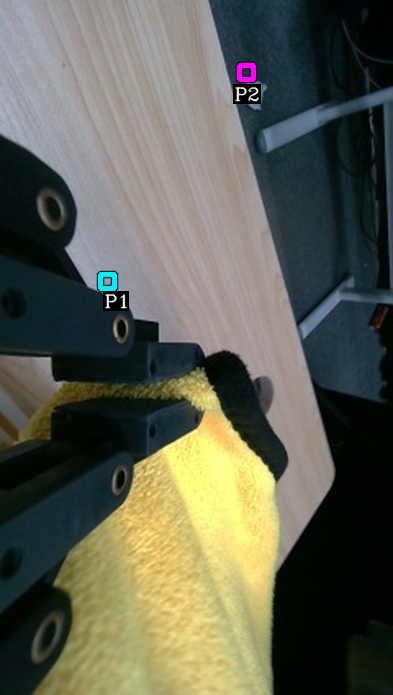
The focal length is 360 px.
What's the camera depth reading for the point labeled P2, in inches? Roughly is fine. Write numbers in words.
Forty-two inches
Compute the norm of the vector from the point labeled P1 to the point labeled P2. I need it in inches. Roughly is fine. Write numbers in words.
Forty-six inches
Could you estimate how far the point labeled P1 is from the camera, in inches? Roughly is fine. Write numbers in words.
Nine inches
